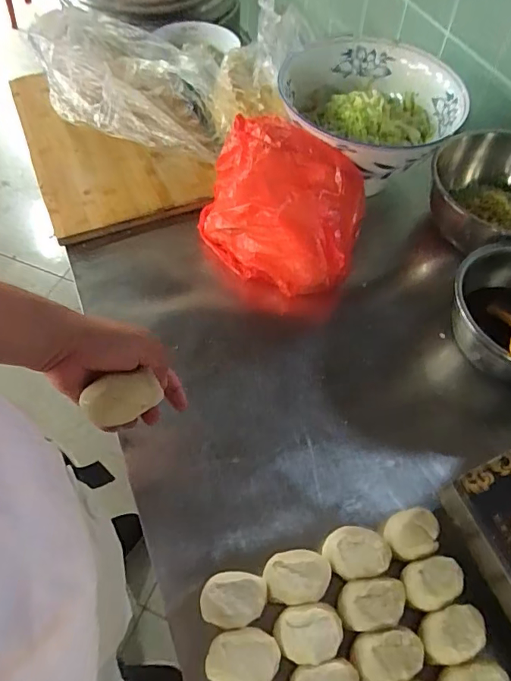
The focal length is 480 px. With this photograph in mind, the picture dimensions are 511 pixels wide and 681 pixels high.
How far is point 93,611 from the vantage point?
0.898 ft

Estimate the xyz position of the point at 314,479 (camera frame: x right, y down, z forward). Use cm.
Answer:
(7.3, 17.3, 59.4)

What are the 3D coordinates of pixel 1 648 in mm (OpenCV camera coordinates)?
(-120, 145, 225)

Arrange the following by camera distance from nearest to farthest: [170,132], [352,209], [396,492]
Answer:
1. [396,492]
2. [352,209]
3. [170,132]

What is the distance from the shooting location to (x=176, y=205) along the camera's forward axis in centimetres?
82.6

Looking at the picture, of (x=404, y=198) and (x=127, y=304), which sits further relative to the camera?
(x=404, y=198)

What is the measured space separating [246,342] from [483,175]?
0.567 m

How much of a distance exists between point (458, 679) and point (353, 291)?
0.637 m

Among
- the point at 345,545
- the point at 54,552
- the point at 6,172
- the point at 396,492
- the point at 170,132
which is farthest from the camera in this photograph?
the point at 6,172

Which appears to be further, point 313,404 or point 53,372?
point 313,404

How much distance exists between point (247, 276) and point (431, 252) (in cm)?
36.6

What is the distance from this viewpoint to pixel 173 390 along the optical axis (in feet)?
1.697

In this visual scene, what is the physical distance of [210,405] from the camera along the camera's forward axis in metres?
0.635

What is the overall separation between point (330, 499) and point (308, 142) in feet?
1.706

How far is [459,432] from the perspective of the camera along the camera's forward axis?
0.785 meters

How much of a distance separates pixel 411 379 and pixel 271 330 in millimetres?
251

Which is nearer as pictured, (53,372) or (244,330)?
(53,372)

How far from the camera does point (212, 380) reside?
661 mm

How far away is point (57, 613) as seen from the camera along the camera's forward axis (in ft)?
0.828

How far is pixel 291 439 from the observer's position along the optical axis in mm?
619

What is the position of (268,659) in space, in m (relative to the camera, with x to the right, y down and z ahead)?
(0.012, 0.305, 0.456)

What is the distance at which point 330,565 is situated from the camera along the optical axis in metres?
0.516

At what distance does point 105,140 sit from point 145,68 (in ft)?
0.544
